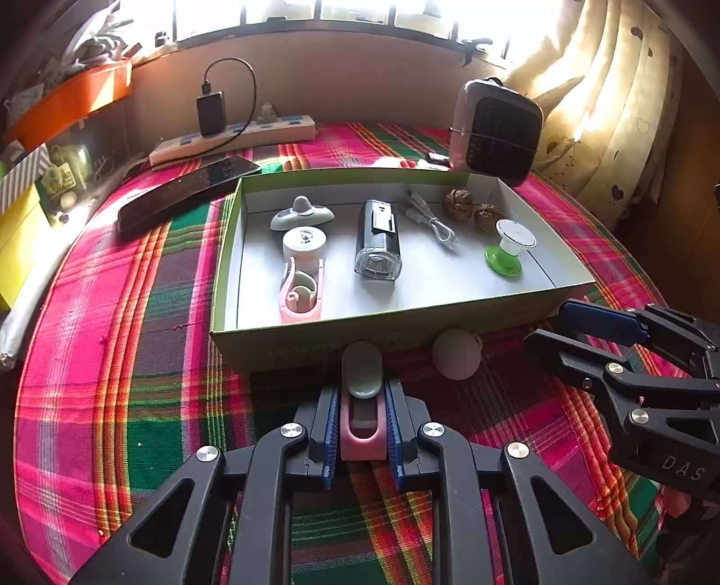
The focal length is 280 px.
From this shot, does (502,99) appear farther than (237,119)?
No

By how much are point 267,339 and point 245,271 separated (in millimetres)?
79

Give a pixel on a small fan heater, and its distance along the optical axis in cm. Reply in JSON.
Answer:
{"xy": [495, 131], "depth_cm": 24.6}

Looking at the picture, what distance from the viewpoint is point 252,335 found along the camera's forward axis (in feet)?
0.328

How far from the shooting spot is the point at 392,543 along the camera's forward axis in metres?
0.082

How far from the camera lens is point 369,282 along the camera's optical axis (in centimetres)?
16.9

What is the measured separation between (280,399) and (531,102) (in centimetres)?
39.0

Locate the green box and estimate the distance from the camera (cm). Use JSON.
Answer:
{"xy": [315, 349], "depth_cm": 11.7}

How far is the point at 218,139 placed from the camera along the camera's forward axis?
29.7 centimetres

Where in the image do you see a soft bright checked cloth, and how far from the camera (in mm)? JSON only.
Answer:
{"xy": [135, 315], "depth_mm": 137}

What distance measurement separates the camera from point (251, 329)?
0.098m

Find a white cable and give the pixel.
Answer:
(432,221)

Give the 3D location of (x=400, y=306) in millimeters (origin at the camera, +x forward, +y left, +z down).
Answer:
(160, -24, 1)

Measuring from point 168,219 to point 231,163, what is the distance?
0.341ft

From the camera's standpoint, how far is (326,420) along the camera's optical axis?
85 mm

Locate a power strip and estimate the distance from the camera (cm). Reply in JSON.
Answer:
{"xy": [279, 134], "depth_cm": 32.4}

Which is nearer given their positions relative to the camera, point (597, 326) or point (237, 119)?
point (597, 326)

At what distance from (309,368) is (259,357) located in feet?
0.090

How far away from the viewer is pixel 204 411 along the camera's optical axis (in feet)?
0.363

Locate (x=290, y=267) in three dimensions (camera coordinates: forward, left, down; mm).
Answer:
(154, 40, -22)

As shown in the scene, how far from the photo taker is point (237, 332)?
97 millimetres

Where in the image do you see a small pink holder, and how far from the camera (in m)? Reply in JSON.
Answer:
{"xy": [362, 443], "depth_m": 0.092}
